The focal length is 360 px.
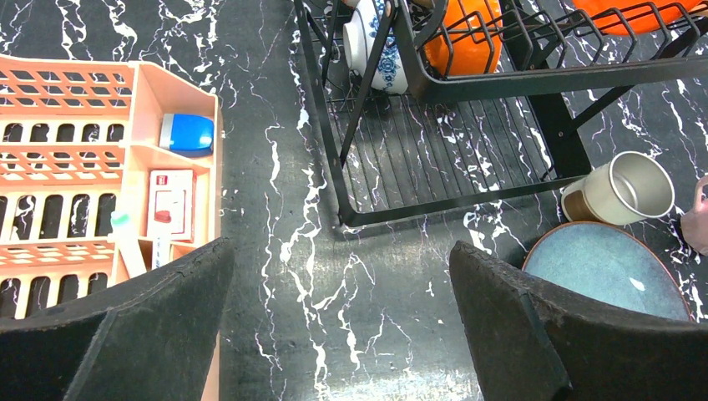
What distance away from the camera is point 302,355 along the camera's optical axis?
34.8 cm

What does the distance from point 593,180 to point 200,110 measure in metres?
0.442

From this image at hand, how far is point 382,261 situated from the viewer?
0.392 metres

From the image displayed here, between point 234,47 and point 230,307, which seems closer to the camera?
point 230,307

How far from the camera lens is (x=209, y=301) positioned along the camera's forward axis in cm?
12.3

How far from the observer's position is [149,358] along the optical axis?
0.283 ft

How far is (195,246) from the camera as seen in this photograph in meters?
0.326

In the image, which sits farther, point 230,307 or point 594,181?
point 594,181

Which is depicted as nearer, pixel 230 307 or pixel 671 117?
pixel 230 307

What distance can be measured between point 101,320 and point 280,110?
0.387 m

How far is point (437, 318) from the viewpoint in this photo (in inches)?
15.03

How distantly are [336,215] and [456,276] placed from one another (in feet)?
0.868

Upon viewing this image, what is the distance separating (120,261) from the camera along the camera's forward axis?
0.881 feet

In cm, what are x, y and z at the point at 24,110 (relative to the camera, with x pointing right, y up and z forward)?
(-32.9, 9.5, 36.4)

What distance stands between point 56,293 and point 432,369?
0.364 m

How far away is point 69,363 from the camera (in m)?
0.061

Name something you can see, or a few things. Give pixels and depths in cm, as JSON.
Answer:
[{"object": "table", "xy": [275, 67], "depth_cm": 45.0}, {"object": "pink mug", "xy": [698, 224], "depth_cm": 44.7}, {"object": "dish rack", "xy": [501, 81], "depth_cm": 18.6}]

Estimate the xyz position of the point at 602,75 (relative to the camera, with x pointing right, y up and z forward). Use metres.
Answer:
(0.143, 0.072, 0.200)
